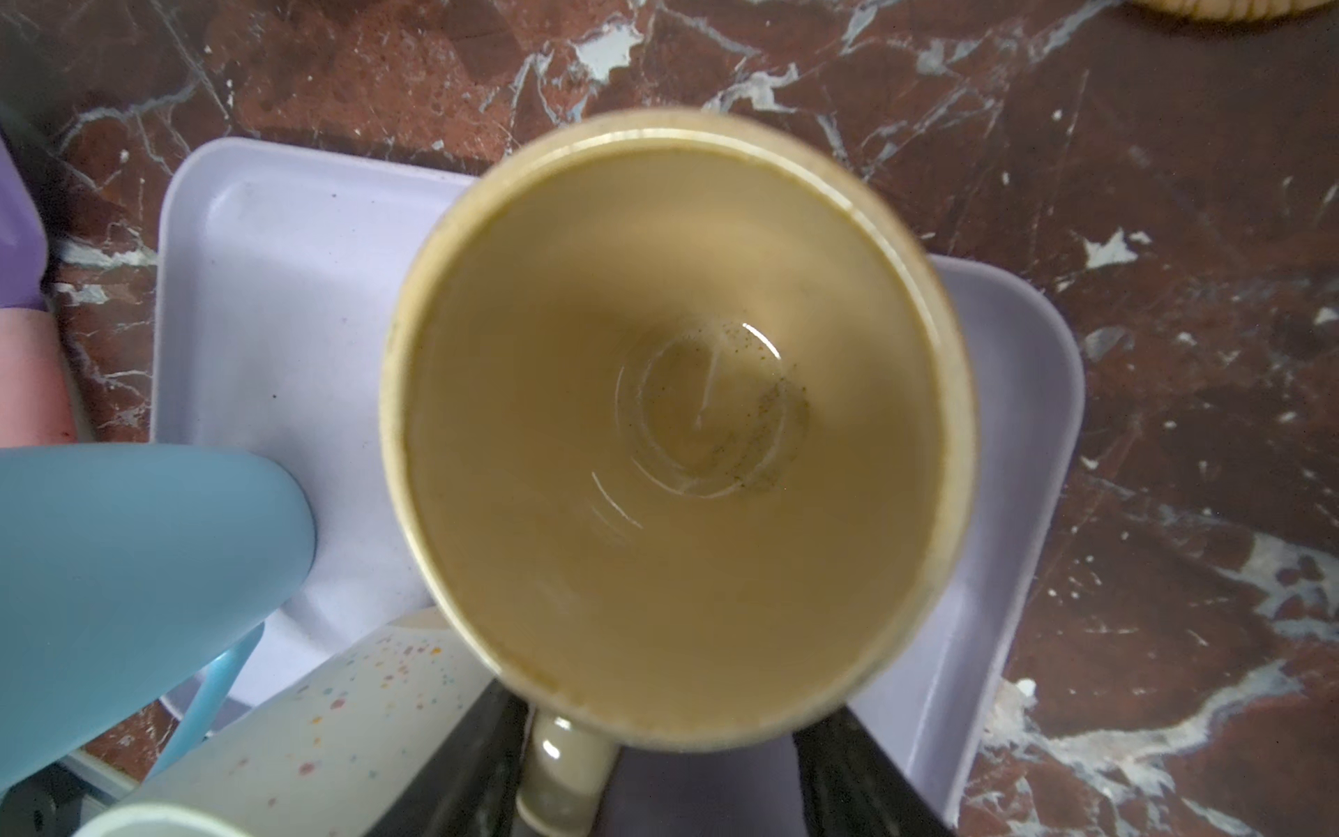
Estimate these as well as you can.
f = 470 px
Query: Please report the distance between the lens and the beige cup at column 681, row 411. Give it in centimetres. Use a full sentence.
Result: The distance from the camera to the beige cup at column 681, row 411 is 14.4 cm.
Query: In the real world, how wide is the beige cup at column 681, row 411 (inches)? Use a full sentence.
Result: To fit around the beige cup at column 681, row 411, the fingers should spread 3.4 in.
